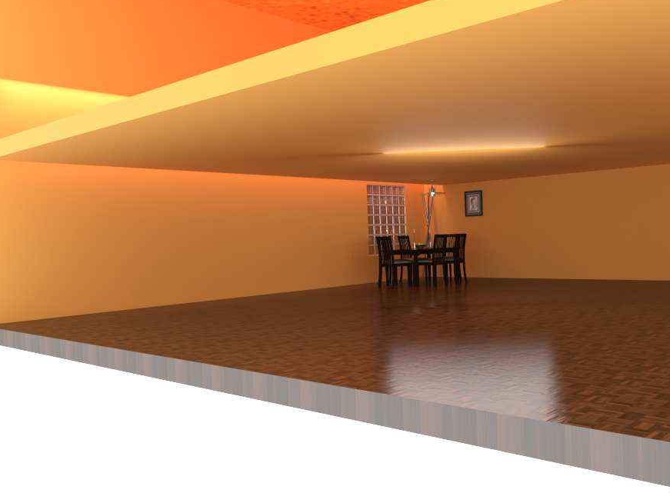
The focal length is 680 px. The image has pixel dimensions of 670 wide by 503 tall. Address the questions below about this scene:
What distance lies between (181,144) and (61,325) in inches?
91.6

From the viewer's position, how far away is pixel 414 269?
10.7 meters

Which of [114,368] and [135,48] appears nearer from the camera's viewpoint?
[114,368]

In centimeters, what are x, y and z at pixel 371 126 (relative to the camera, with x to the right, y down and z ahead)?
(31, -104, 568)

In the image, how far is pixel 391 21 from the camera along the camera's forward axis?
3.32 m

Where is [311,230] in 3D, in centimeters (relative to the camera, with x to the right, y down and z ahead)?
(-37, -34, 1083)

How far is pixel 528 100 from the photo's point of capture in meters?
4.77

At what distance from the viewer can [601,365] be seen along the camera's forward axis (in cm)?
395

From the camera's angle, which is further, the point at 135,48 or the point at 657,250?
the point at 657,250

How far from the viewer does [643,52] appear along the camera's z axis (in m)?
3.57

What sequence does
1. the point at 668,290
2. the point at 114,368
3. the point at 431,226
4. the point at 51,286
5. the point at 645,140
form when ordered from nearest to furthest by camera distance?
1. the point at 114,368
2. the point at 645,140
3. the point at 51,286
4. the point at 668,290
5. the point at 431,226

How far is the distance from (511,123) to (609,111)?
786mm

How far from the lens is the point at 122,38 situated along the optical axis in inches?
335

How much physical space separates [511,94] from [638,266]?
22.3 ft

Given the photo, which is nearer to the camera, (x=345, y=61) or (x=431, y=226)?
(x=345, y=61)

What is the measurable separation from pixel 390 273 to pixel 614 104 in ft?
21.8

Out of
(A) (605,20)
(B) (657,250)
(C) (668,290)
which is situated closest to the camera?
(A) (605,20)

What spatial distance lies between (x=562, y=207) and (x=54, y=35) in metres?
7.86

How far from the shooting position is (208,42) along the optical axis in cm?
942

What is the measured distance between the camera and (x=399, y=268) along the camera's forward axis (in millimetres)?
12432

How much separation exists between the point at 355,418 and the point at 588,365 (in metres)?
1.44

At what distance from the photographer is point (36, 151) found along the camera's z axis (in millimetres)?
6457

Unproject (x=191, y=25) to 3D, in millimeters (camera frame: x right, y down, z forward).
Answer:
(-1932, -3049, 9242)
